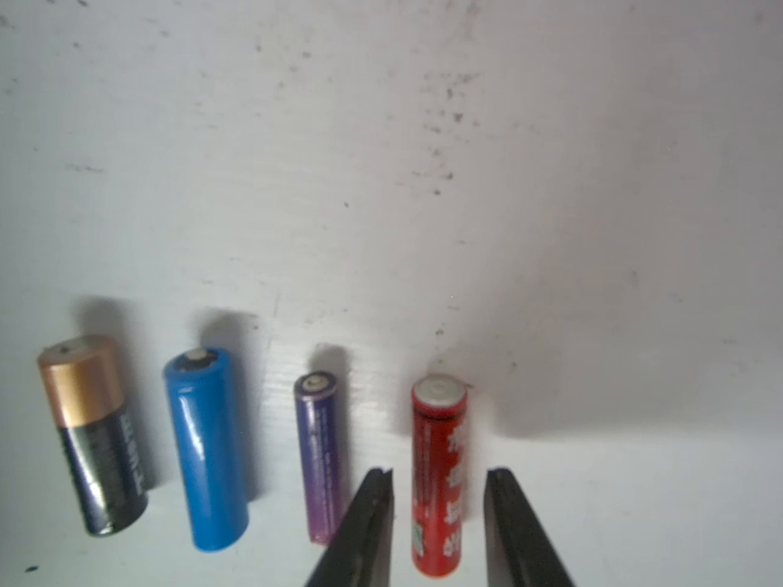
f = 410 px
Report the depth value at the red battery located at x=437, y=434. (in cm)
9cm
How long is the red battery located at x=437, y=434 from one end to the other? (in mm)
50mm
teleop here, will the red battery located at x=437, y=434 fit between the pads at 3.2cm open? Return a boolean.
True
